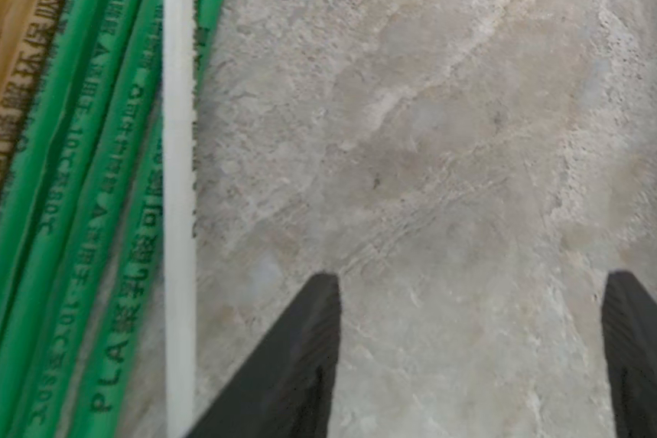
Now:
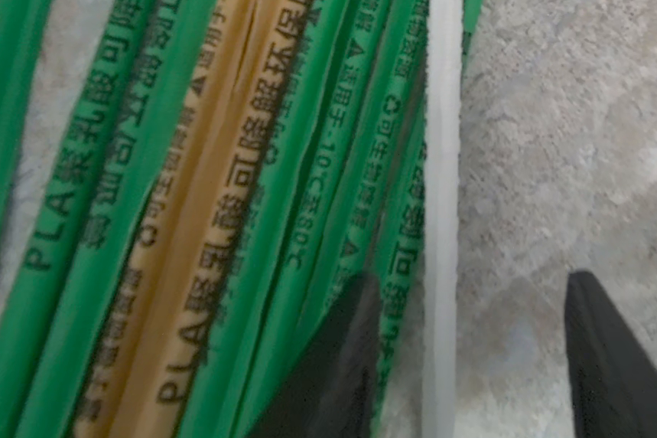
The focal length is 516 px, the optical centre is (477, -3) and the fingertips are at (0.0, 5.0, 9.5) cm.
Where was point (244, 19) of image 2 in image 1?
out of view
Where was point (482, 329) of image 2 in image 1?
[231, 265]
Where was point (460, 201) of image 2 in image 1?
[198, 161]
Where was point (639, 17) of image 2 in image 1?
[359, 6]
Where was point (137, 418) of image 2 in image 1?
out of view
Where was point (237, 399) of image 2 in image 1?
out of view
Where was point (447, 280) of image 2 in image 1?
[181, 222]
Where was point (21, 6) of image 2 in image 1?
out of view
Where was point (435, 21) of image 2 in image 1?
[168, 21]
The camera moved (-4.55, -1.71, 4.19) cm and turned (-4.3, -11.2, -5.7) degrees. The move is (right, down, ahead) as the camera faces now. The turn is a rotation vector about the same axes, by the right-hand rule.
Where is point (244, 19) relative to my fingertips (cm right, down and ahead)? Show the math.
In image 1: out of view, so can't triangulate
Depth by eye ≈ 11.2 cm
Right of the camera = (x − centre x) × depth ÷ focal length = (244 − 477) × 11.2 ÷ 516 = -5.1 cm
Down from the camera = (y − centre y) × depth ÷ focal length = (19 − (-3)) × 11.2 ÷ 516 = 0.5 cm
From the fingertips = (right, down, depth) − fingertips = (-5.1, 0.5, 11.2) − (0.0, 5.0, 9.5) = (-5.1, -4.5, 1.7) cm
Is that point where the fingertips would close? no
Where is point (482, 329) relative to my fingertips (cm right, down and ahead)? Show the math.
In image 1: (231, 265)
Lens distortion: small
Without the rotation = (231, 265) rotated by (4.3, 11.2, 5.7) degrees = (331, 183)
Disparity in x = 331 − 482 = -151 px
Pixels from centre = 331 − 477 = -146 px
Depth = (focal length × move right − pixels from centre × move ahead) ÷ disparity = (516 × (-4.55) − (-146) × 4.19) ÷ (-151) = (-2347.8 − (-611.74)) ÷ (-151) = -1736.06 ÷ (-151) = 11.5 cm
Right of the camera ≈ 0.1 cm
Down from the camera ≈ 6.9 cm
From the fingertips = (right, down, depth) − fingertips = (0.1, 6.9, 11.5) − (0.0, 5.0, 9.5) = (0.1, 1.9, 2.0) cm
Is that point where the fingertips would close? no
